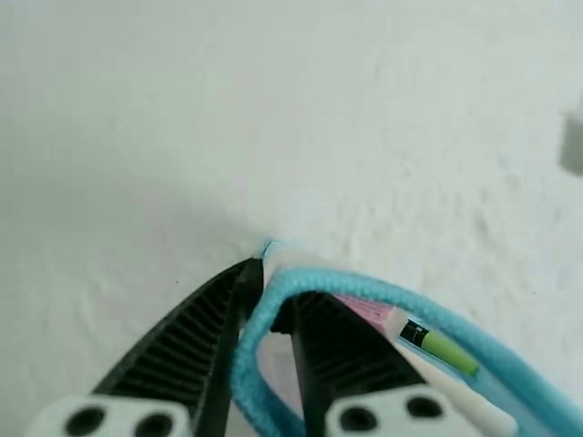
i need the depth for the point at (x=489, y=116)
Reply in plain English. I'd estimate 25.9 cm.
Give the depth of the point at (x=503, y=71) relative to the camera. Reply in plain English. The point at (x=503, y=71) sits about 25.7 cm away.
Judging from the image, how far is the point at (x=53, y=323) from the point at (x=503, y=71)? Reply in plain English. 31.7 cm or so.
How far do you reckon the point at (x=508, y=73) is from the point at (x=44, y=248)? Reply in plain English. Around 30.2 cm.
